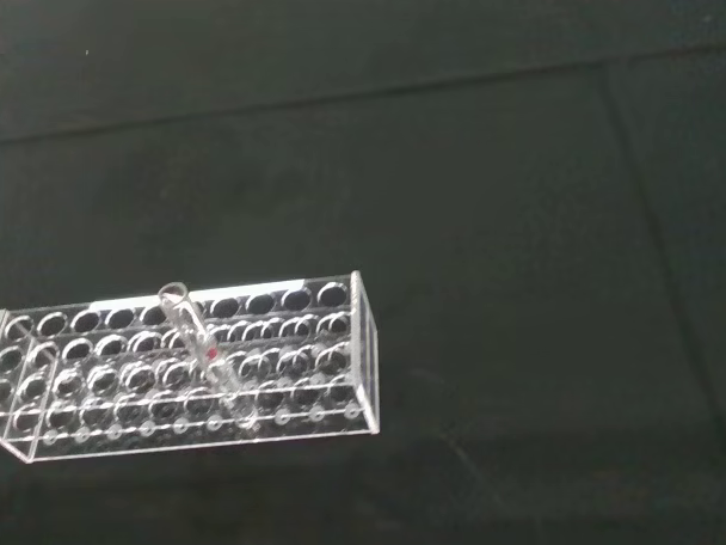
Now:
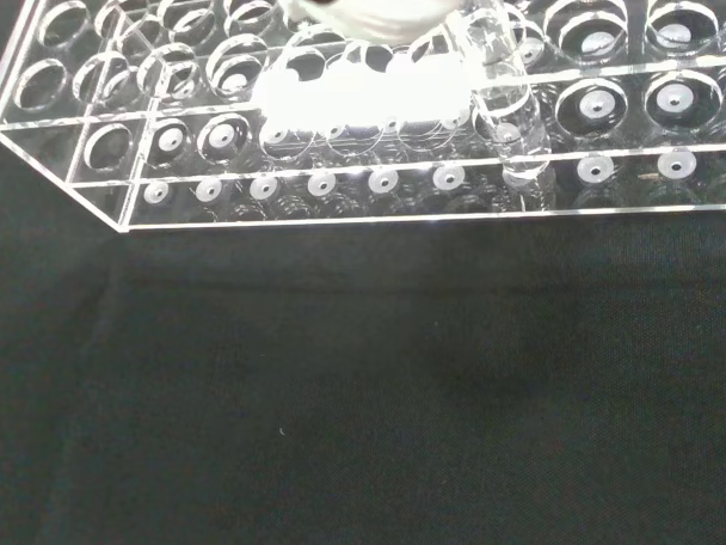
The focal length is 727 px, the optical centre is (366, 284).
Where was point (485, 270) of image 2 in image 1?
[229, 472]
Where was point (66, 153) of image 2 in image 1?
[4, 424]
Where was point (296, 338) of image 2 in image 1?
[131, 516]
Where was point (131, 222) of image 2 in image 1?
[35, 457]
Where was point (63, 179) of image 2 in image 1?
[2, 437]
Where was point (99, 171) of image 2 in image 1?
[22, 432]
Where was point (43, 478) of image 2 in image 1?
out of view
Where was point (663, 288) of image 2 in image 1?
[307, 475]
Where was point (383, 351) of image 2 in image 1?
[177, 519]
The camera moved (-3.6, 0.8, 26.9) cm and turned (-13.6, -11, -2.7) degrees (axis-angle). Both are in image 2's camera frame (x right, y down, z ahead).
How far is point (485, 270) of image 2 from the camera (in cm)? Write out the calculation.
Same point in image 1: (229, 472)
Lens distortion: small
With the camera's turn undone = (229, 472) rotated by (13.6, 11, 2.7) degrees = (368, 290)
Disparity in x = 368 - 485 = -117 px
Pixels from centre = 368 - 366 = 2 px
Depth = (focal length · move right - pixels from centre · move ahead) / disparity = (727 · (-3.6) - 2 · 26.9) / (-117) = (-2617.2 - 53.8) / (-117) = -2671 / (-117) = 22.8 cm
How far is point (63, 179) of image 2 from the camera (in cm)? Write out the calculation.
Same point in image 1: (2, 437)
Lens distortion: small
With the camera's turn undone = (2, 437) rotated by (13.6, 11, 2.7) degrees = (166, 245)
Disparity in x = 166 - 63 = 103 px
Pixels from centre = 166 - 366 = -200 px
Depth = (focal length · move right - pixels from centre · move ahead) / disparity = (727 · (-3.6) - (-200) · 26.9) / 103 = (-2617.2 - (-5380)) / 103 = 2762.8 / 103 = 26.8 cm
